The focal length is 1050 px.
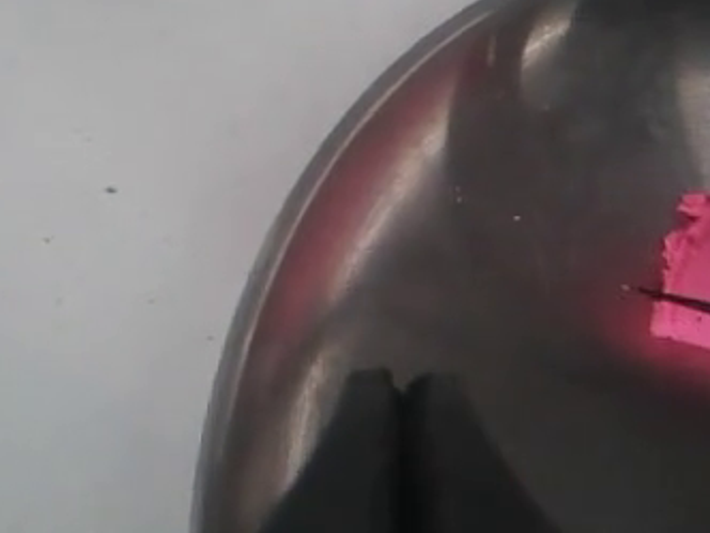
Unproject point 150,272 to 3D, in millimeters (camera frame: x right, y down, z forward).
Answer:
(-36, 1, 189)

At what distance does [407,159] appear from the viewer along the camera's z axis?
0.653ft

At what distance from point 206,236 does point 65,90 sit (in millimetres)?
38

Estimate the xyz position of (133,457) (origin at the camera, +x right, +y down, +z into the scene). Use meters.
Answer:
(-0.036, 0.031, 0.180)

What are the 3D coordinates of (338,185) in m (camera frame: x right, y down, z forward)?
(-0.003, -0.015, 0.191)

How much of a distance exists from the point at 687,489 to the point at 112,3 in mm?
143

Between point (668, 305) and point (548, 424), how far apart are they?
3.8cm

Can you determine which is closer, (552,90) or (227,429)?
(227,429)

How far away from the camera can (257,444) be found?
17.8 centimetres

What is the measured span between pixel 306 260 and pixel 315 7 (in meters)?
0.06

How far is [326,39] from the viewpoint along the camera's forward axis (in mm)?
212

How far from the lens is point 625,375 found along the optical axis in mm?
206

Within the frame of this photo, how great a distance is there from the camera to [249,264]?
193mm

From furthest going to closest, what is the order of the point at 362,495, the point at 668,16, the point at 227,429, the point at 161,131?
the point at 668,16, the point at 161,131, the point at 227,429, the point at 362,495

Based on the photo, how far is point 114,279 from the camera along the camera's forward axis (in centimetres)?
18.7

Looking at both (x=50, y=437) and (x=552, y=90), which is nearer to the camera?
(x=50, y=437)

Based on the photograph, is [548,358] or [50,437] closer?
[50,437]

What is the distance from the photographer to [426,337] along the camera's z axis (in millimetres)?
196

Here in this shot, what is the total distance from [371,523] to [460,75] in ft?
0.43

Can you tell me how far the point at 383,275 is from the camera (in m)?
0.20

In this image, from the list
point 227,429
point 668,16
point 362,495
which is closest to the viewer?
point 362,495

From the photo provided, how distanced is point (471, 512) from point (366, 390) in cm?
2.6

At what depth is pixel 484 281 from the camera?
0.664ft
